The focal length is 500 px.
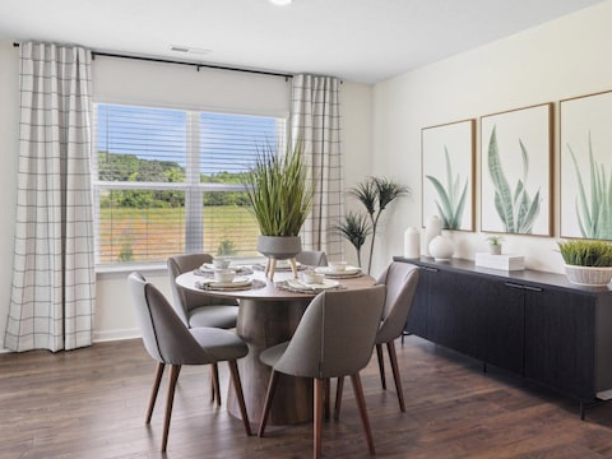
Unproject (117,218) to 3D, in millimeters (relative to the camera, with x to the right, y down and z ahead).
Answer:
(-1698, -98, 4438)

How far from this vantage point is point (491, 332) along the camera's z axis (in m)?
3.50

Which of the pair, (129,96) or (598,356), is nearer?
(598,356)

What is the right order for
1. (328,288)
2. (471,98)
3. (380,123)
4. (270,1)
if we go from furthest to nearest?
(380,123) > (471,98) > (270,1) > (328,288)

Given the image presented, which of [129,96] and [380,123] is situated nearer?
[129,96]

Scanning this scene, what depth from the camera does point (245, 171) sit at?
16.2 feet

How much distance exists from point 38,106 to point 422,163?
3397mm

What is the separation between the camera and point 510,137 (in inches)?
153

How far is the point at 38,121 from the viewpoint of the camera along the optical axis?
3963 millimetres

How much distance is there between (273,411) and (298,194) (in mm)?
1219

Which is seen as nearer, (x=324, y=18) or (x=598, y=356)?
(x=598, y=356)

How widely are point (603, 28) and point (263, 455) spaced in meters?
3.27

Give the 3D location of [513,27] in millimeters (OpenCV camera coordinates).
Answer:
(1499, -1465, 3692)

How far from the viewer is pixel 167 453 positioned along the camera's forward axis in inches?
96.0

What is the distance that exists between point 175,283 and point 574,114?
9.29ft

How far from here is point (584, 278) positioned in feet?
9.92

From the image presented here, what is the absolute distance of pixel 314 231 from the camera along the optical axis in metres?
5.13

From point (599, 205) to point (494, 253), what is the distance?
0.78 m

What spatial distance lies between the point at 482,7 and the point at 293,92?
2130mm

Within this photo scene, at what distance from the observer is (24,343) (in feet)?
13.1

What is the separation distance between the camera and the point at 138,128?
447 centimetres

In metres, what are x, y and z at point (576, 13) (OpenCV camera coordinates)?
(1.79, -1.43, 3.39)

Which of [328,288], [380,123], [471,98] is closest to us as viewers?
[328,288]
